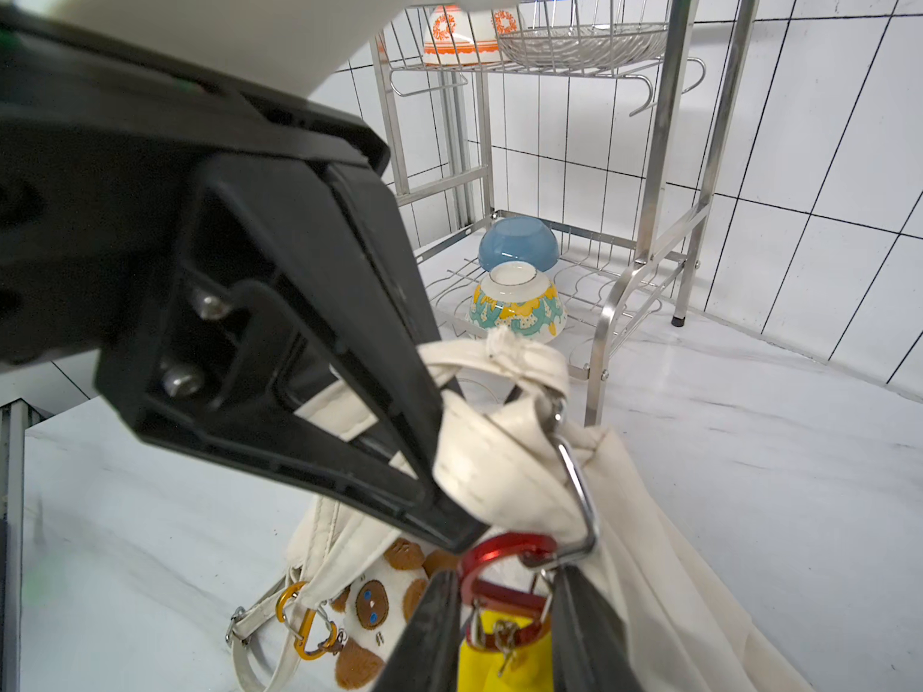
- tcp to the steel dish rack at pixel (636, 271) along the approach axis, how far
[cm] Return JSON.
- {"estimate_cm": 27.3}
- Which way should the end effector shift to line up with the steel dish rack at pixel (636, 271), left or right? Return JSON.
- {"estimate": "right"}
